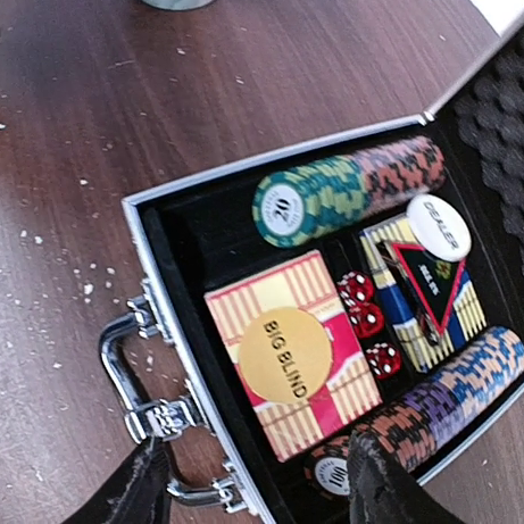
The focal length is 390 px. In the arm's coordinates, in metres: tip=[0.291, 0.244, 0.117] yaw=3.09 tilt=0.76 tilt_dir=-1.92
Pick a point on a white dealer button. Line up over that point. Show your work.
White dealer button: pixel (441, 231)
Spot straight below the gripper: (216, 419)
Gap right in the picture ≈ 0.134 m
Gap up in the picture ≈ 0.096 m
Picture right, in the arm's axes = (cos(yaw), sin(yaw)) = (cos(3.09), sin(3.09)) = (-0.999, 0.052)
Picture up, in the arm's axes = (-sin(yaw), cos(yaw)) = (-0.052, -0.999)
Move = gap right × picture right + gap up × picture up = 0.134 × (-0.999, 0.052) + 0.096 × (-0.052, -0.999) = (-0.139, -0.089) m
Target = tip + move = (0.291, 0.244) + (-0.139, -0.089) = (0.152, 0.155) m
Length of the move = √((-0.139)² + (-0.089)²) = 0.165 m
Lined up to begin with (within 0.02 m)? 0.165 ≥ 0.02, so no
